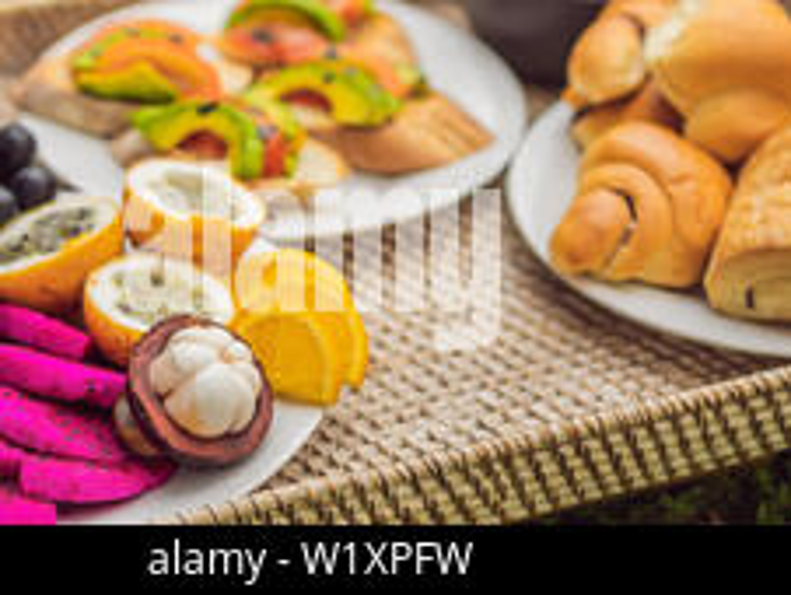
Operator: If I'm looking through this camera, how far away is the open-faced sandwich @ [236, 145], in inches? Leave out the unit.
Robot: 39.2
